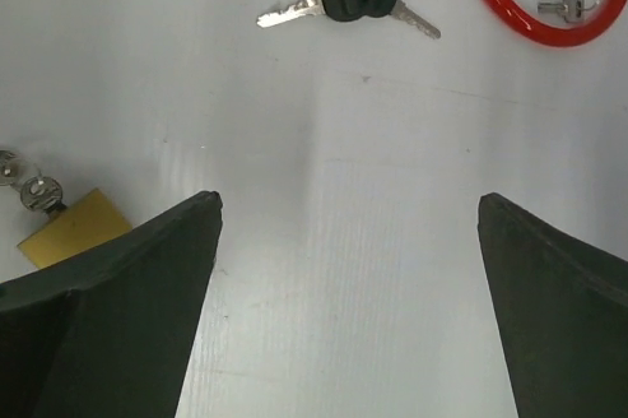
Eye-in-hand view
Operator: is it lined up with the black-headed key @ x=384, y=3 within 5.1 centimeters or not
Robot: yep
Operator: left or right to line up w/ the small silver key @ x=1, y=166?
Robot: left
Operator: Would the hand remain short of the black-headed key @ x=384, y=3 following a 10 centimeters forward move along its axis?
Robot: yep
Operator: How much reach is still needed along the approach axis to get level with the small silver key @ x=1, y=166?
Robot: 40 millimeters
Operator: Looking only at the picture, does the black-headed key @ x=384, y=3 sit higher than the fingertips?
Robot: yep
